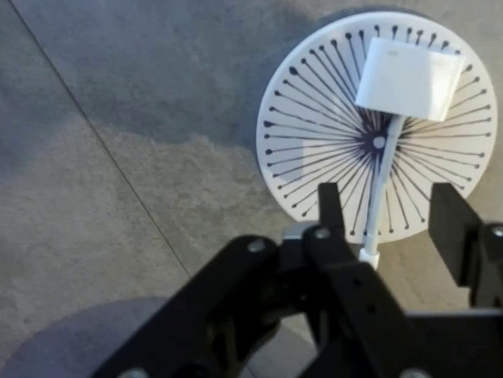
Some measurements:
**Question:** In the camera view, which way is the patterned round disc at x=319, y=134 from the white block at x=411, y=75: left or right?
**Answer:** Left

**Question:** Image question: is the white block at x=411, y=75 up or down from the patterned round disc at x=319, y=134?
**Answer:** Up

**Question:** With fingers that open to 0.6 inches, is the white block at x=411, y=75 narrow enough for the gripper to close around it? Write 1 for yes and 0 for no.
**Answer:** 0

